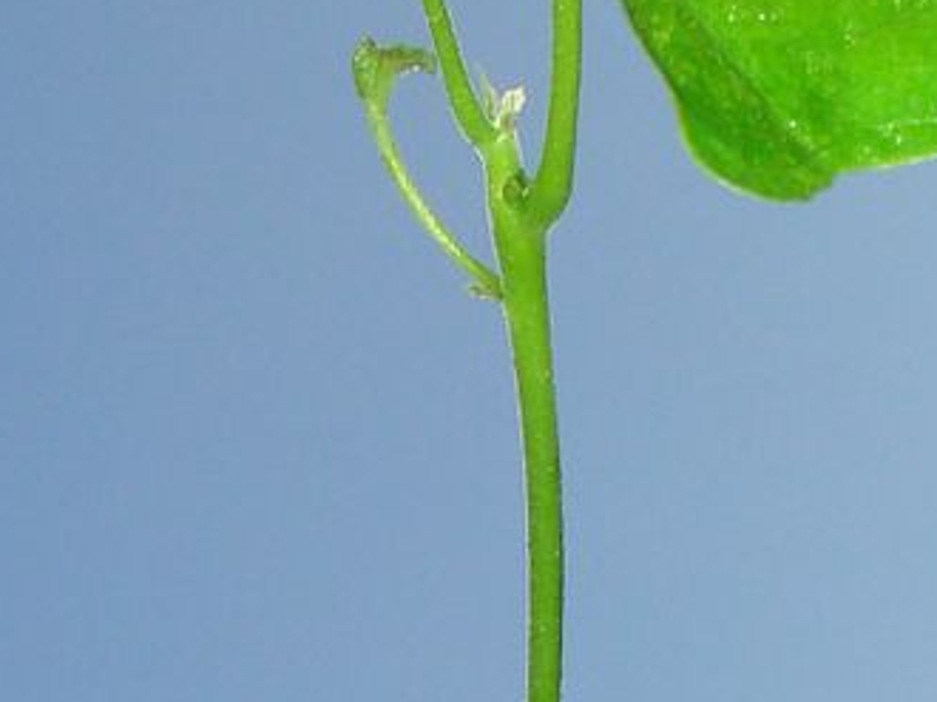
Going straight from the leaf petiole near (404,180) to the green stem near (540,444) covers 3.1 cm.
Straight-line distance, the point at (745,135) to the point at (785,123): 0.5 cm.
The distance from the camera to the leaf petiole near (404,180) is 34.5 cm.
Looking through the camera, the green stem near (540,444) is about 34.3 cm away.
Looking through the camera, the point at (785,123) is about 31.5 cm away.
The distance between the lens and the point at (745,135) is 31.7 cm.
